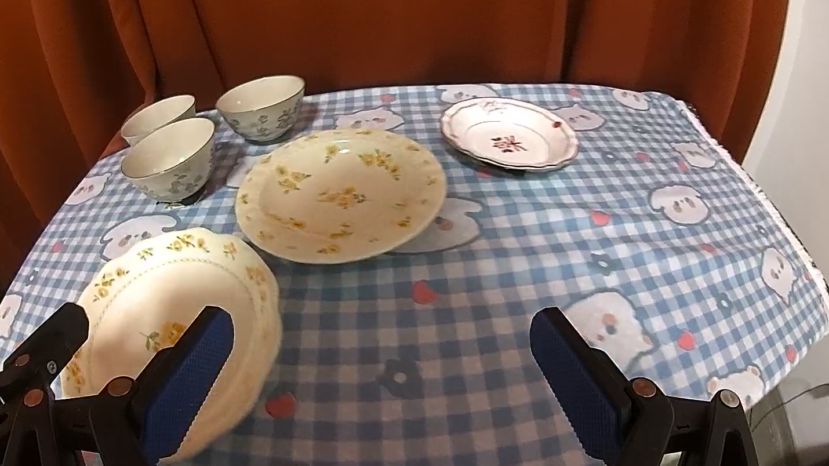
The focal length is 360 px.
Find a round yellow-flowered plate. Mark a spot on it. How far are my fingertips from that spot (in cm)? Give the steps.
Where the fingertips would meet: at (383, 306), depth ~ 12.9 cm
Round yellow-flowered plate: at (340, 193), depth ~ 37.8 cm
Ahead = object depth - fingertip depth = 37.8 - 12.9 = 24.9 cm
Right of the fingertips ~ -4.4 cm
Down from the fingertips ~ -5.3 cm
Distance = sqrt(ahead**2 + right**2 + down**2) = sqrt(24.9**2 + (-4.4)**2 + (-5.3)**2) = 25.8 cm
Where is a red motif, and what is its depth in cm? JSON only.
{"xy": [508, 146], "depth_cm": 43.0}
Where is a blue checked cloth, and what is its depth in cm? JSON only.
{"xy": [500, 275], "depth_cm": 29.1}
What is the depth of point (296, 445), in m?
0.194
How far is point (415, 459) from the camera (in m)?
0.184
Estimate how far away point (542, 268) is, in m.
0.293
